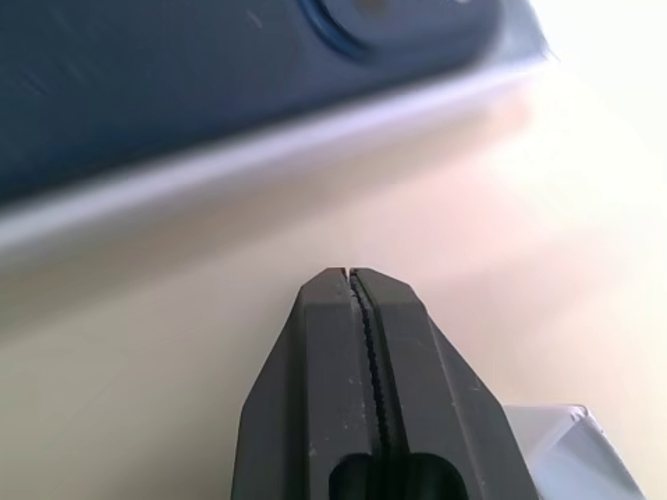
lens-to-pixel (476, 73) distance (cm)	11
pixel (415, 77) camera depth (cm)	10
pixel (467, 66) z distance from camera (cm)	11
distant one of pixel (539, 293), pixel (265, 24)	pixel (539, 293)
pixel (171, 291) camera depth (cm)	9
depth reading for pixel (308, 223) (cm)	10
